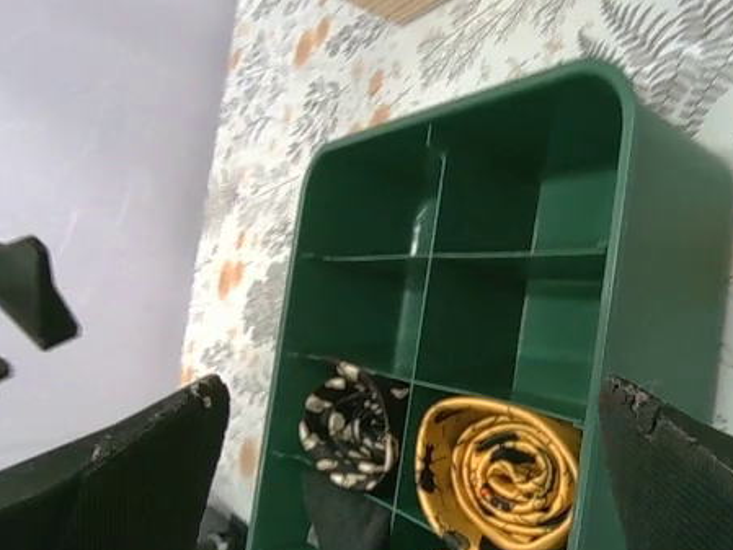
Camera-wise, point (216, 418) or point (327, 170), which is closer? Point (216, 418).
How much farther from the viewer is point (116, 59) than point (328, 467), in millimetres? Around 511 mm.
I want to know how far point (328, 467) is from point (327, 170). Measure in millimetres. Around 171 mm.
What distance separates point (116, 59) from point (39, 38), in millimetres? Around 85 mm.
